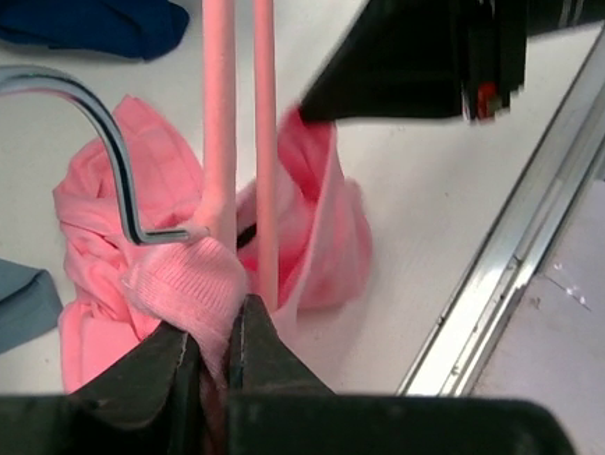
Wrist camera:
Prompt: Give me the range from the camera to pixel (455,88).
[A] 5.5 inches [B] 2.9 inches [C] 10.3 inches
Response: [C] 10.3 inches

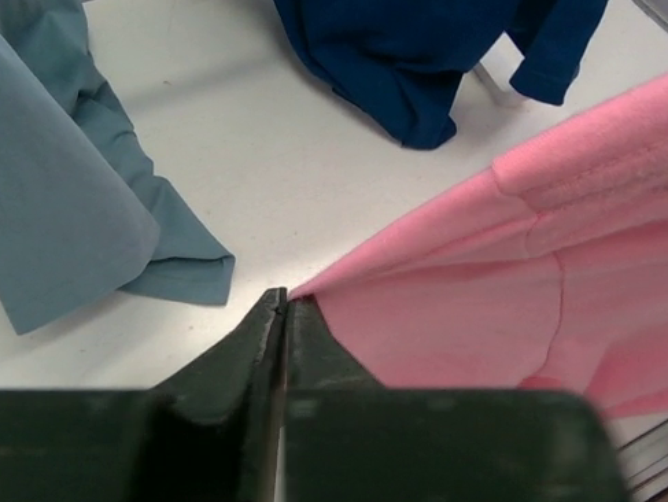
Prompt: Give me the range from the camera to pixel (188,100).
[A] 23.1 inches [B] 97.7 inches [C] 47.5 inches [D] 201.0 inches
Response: [A] 23.1 inches

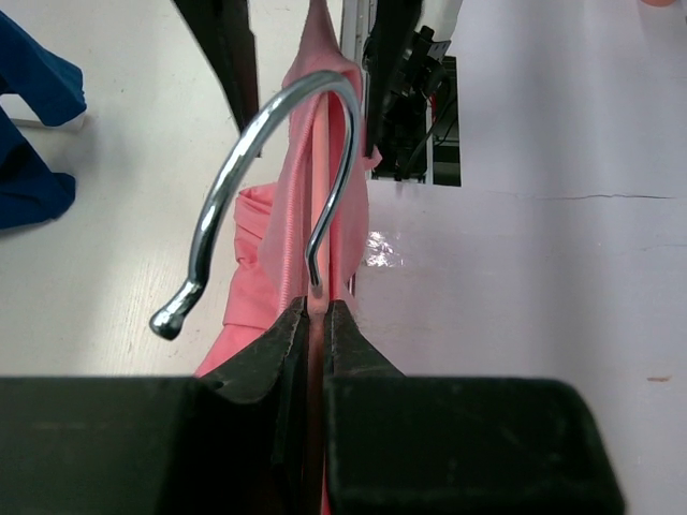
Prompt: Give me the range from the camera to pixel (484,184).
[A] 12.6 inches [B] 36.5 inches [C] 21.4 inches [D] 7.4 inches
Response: [C] 21.4 inches

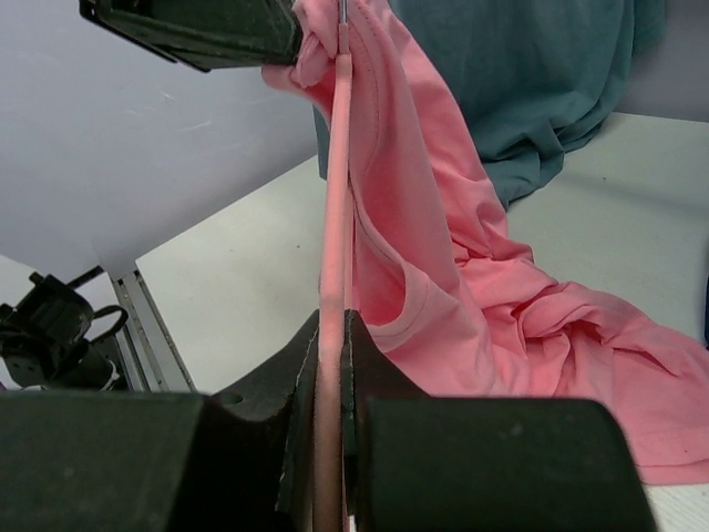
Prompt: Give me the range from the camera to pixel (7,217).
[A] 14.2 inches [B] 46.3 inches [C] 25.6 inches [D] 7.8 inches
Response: [C] 25.6 inches

